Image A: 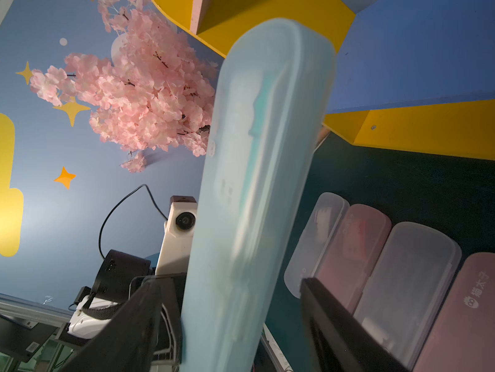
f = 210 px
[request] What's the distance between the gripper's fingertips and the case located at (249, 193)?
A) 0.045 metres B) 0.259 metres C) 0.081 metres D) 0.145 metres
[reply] A)
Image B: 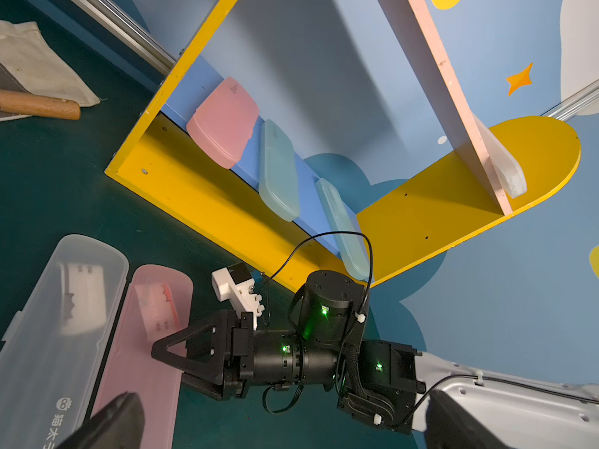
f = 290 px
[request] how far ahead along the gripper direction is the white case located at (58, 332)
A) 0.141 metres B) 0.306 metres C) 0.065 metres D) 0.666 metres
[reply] A)
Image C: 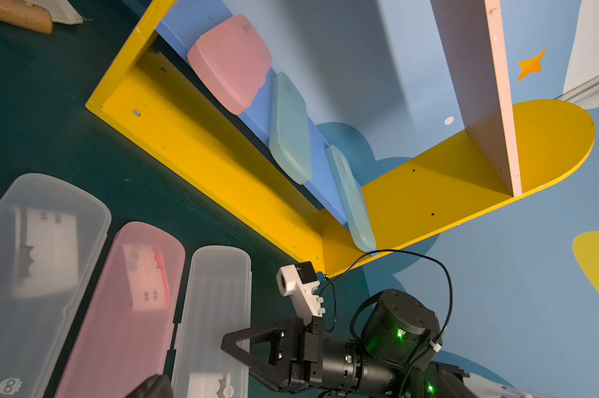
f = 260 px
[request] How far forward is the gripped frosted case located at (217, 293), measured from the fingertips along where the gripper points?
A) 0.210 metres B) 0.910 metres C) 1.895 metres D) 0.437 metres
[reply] A)
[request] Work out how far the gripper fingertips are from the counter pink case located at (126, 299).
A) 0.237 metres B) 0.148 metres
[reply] A)
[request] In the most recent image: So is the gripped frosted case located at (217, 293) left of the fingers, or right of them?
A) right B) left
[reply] B)
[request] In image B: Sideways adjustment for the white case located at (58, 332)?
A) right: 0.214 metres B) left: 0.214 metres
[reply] B)
